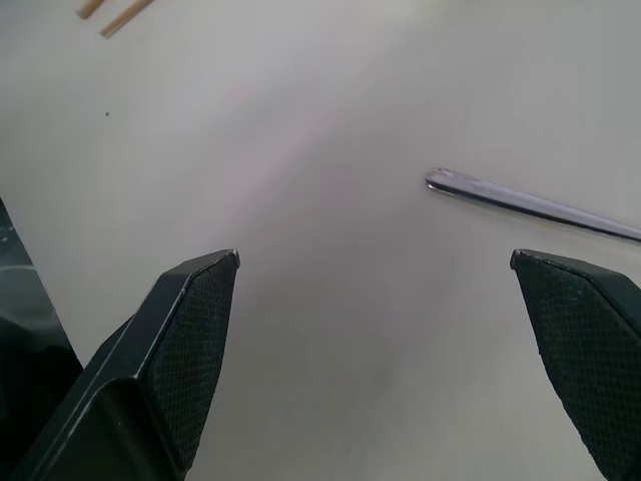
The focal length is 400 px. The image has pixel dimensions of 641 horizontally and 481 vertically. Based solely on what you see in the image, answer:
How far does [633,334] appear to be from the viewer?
62 millimetres

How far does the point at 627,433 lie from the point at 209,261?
82 millimetres

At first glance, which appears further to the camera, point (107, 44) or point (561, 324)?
point (107, 44)

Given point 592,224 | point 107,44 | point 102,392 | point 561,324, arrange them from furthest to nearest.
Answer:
point 107,44 → point 592,224 → point 561,324 → point 102,392

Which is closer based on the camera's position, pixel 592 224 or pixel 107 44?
pixel 592 224

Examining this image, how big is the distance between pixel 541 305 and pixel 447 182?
0.096 m

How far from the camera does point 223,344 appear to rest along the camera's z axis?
0.089 m

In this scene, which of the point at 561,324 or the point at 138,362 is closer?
the point at 138,362

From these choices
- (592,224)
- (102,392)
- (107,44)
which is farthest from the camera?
(107,44)

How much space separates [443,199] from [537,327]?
0.089 meters

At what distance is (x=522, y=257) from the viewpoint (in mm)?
96

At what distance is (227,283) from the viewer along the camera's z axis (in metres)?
0.094

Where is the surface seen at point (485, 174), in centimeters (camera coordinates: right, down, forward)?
(7.5, -2.9, 17.3)

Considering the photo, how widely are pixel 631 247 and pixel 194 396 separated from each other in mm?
159

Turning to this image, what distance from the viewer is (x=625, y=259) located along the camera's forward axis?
5.57 inches

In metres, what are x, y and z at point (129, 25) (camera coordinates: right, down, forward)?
(-0.147, -0.171, 0.312)

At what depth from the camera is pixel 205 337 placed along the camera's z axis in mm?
77

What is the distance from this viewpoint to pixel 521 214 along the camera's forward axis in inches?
6.25

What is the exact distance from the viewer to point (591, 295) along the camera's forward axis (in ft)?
0.234

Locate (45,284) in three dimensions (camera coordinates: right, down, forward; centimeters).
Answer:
(-14.0, 2.3, 20.4)

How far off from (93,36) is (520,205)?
13.30 inches

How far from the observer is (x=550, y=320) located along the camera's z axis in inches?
3.33
